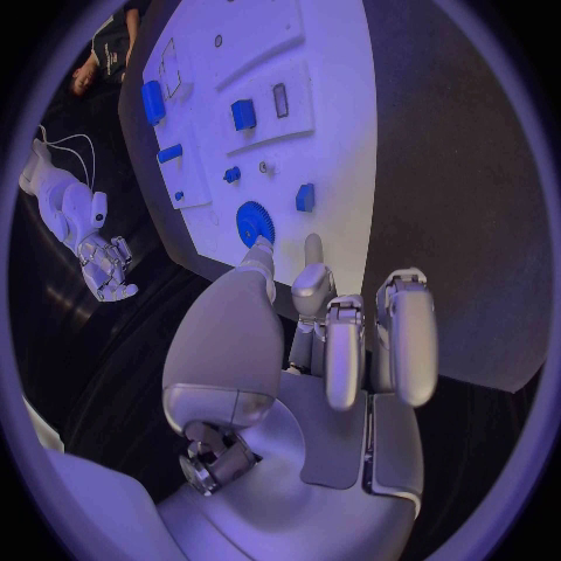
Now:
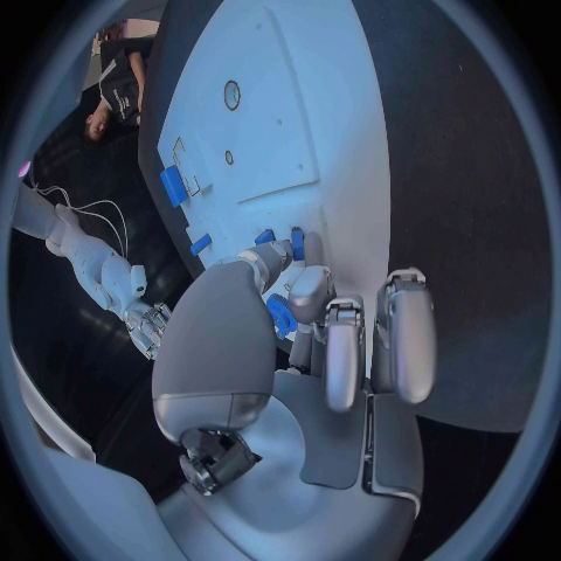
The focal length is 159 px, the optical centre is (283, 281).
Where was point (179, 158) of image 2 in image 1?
[165, 64]
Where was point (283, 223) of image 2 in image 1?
[265, 87]
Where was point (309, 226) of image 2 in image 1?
[293, 82]
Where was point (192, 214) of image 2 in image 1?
[166, 135]
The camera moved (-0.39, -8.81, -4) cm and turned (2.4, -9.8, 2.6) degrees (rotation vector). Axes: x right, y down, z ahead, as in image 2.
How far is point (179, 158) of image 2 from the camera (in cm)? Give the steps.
In image 1: (165, 64)
Lens distortion: too large to triangulate
Estimated depth ~ 17.7 cm
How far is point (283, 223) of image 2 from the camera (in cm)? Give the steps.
In image 1: (265, 87)
Lens distortion: too large to triangulate
Estimated depth ~ 14.6 cm
